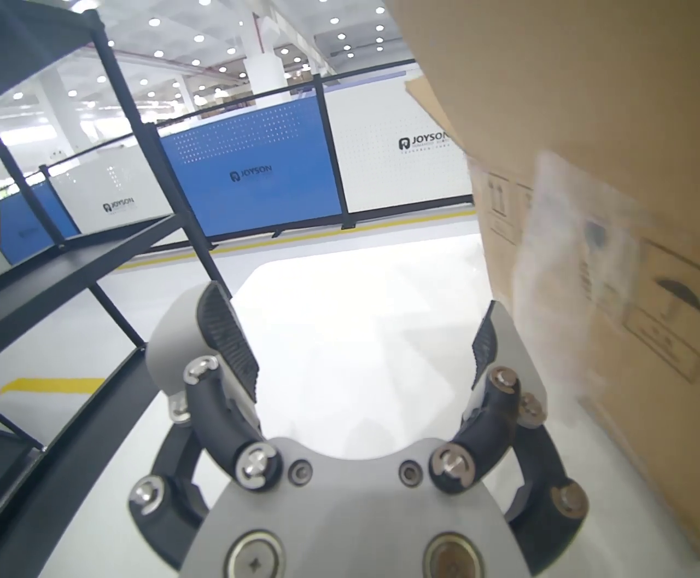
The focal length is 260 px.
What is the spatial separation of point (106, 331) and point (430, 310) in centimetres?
210.0

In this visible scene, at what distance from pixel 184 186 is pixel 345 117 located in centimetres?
156.7

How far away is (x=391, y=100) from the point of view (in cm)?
187.7

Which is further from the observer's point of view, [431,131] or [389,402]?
[431,131]

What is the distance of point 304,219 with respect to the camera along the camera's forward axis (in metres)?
2.411

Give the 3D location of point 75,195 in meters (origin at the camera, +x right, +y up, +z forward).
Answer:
(-2.770, 0.916, 2.375)

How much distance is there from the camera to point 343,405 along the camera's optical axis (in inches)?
8.71

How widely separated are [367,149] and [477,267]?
2.026 m

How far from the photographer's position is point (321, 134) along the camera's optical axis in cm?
202.5

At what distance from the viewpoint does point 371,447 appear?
188 mm

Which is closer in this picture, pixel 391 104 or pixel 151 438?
pixel 151 438

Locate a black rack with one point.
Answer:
(82,264)

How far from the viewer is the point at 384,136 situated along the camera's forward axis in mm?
2006

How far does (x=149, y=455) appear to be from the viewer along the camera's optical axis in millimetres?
209

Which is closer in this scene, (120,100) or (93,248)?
(120,100)

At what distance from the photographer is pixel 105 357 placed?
1348 mm

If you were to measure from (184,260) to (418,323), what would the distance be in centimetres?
266.5

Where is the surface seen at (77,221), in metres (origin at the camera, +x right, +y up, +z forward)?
(-2.892, 0.698, 2.518)
